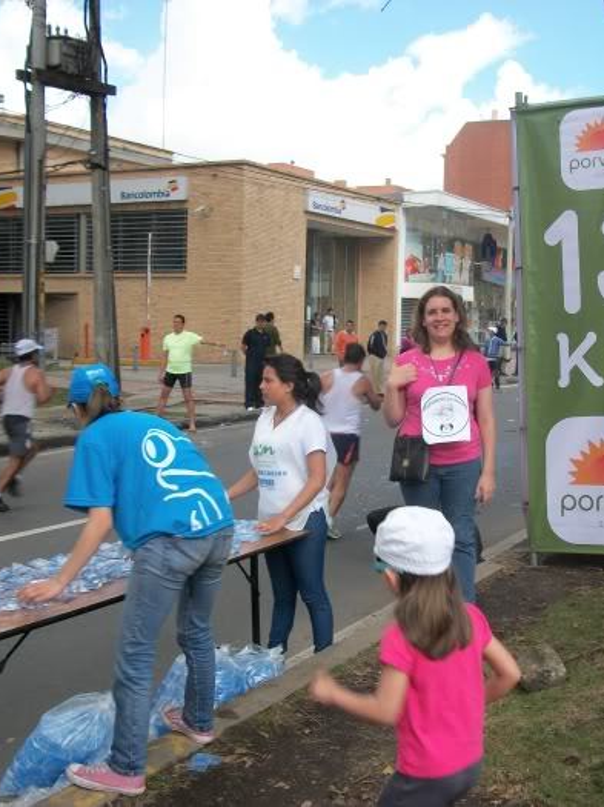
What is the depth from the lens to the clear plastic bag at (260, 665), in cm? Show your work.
Edges: (236, 658), (285, 658)
True size across the view ≈ 24.2 cm
Size in the image = 285 − 236 = 49 px
Focal length ≈ 1010 px
Distance from the camera = focal length × true size ÷ size in the image = 1010 × 24.2 ÷ 49 = 498.8 cm
